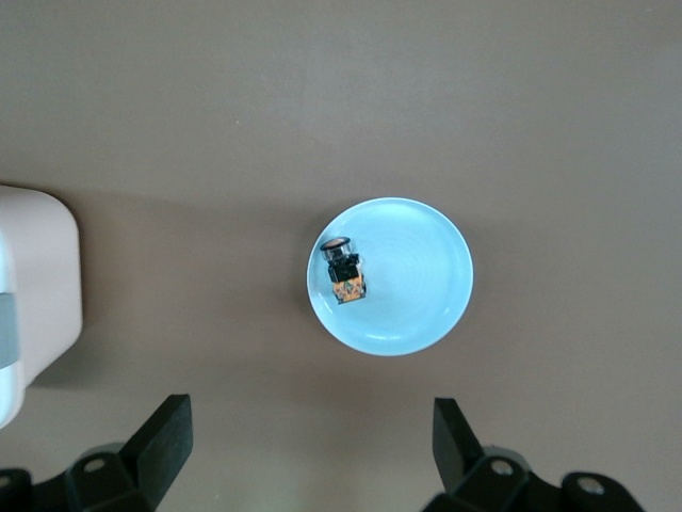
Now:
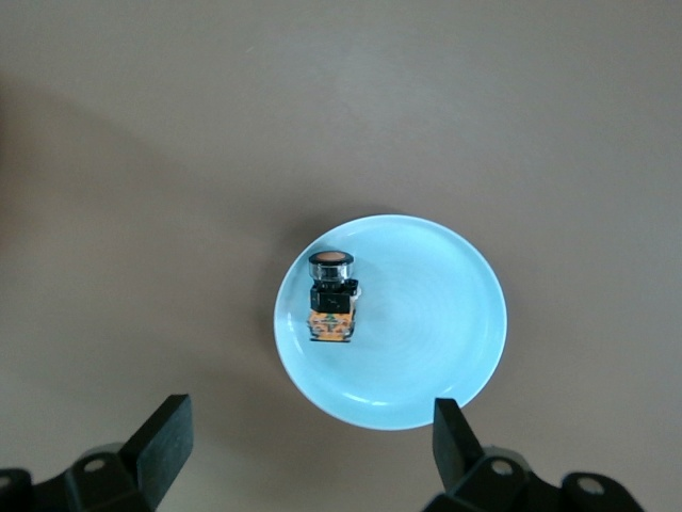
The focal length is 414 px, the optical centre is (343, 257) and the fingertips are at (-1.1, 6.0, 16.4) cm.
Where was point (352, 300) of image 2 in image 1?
[358, 267]
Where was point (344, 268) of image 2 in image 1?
[345, 247]
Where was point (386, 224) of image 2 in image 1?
[366, 208]
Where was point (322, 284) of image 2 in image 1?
[334, 262]
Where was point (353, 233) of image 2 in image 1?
[345, 221]
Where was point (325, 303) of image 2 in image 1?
[340, 275]
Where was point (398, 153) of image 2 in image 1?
[358, 158]
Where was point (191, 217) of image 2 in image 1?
[229, 243]
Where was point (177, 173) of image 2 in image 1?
[211, 217]
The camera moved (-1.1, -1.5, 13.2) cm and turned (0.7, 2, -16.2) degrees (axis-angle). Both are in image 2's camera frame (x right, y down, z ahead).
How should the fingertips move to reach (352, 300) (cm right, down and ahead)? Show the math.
Match in image 1: (358, 267)
Lens distortion: small
Corrected for the turn = (358, 267) rotated by (-0.7, -2, 16.2) degrees = (340, 274)
Disparity in y = 274 - 300 = -26 px
Pixels from centre = 274 - 257 = 17 px
Depth = (focal length × move down - pixels from centre × move ahead) / disparity = (414 × (-1.5) - 17 × 13.2) / (-26) = (-621 - 224.4) / (-26) = -845.4 / (-26) = 32.5 cm
Right of the camera = (x - centre x) × depth / focal length = (352 - 343) × 32.5 / 414 = 0.7 cm
Down from the camera = (y - centre y) × depth / focal length = (300 - 257) × 32.5 / 414 = 3.4 cm
From the fingertips = (right, down, depth) - fingertips = (0.7, 3.4, 32.5) - (-1.1, 6.0, 16.4) = (1.8, -2.6, 16.1) cm
Between the fingers? no
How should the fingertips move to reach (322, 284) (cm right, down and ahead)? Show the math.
Match in image 1: (334, 262)
Lens distortion: small
Corrected for the turn = (334, 262) rotated by (-0.7, -2, 16.2) degrees = (318, 262)
Disparity in y = 262 - 284 = -22 px
Pixels from centre = 262 - 257 = 5 px
Depth = (focal length × move down - pixels from centre × move ahead) / disparity = (414 × (-1.5) - 5 × 13.2) / (-22) = (-621 - 66) / (-22) = -687 / (-22) = 31.2 cm
Right of the camera = (x - centre x) × depth / focal length = (322 - 343) × 31.2 / 414 = -1.6 cm
Down from the camera = (y - centre y) × depth / focal length = (284 - 257) × 31.2 / 414 = 2.0 cm
From the fingertips = (right, down, depth) - fingertips = (-1.6, 2.0, 31.2) - (-1.1, 6.0, 16.4) = (-0.5, -4.0, 14.8) cm
Between the fingers? no
